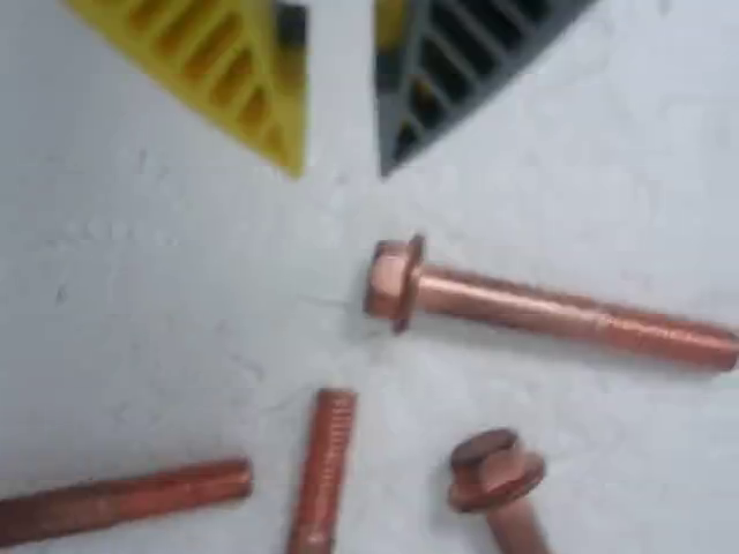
the spot at pixel x=688, y=260 range from camera:
22.2 cm.
camera-to-bolt at pixel x=543, y=313 distance:
20.7 cm.
measured depth of the spot at pixel x=96, y=379:
22.4 cm.
distance between the spot at pixel x=310, y=476 and the bolt at pixel x=543, y=313:
11.2 cm.
point-to-point distance the spot at pixel x=265, y=256–the spot at pixel x=231, y=356:
4.5 cm.
